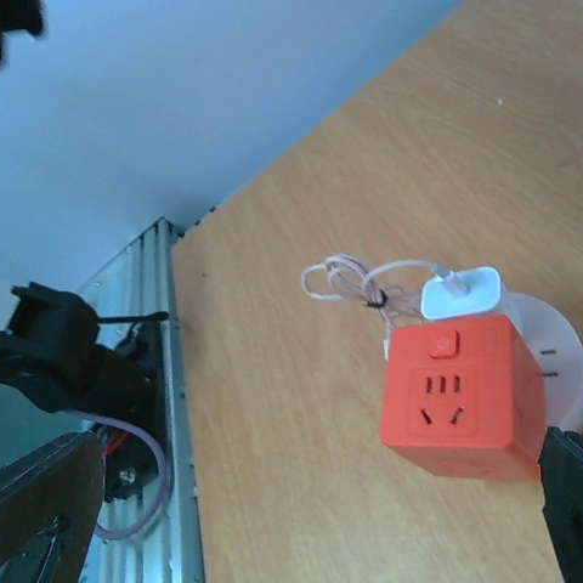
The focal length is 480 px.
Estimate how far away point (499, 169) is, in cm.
38.1
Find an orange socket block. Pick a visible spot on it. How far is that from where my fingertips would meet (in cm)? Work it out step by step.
Where the fingertips would meet: pixel (320, 457), depth ≈ 9.5 cm
Orange socket block: pixel (464, 388), depth ≈ 20.3 cm
Forward = object depth − fingertip depth = 20.3 − 9.5 = 10.8 cm
Right of the fingertips ≈ 6.2 cm
Down from the fingertips ≈ 0.9 cm
Total distance = √(forward² + right² + down²) = √(10.8² + 6.2² + 0.9²) = 12.5 cm
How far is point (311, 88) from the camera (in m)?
0.64
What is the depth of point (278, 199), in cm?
55.5
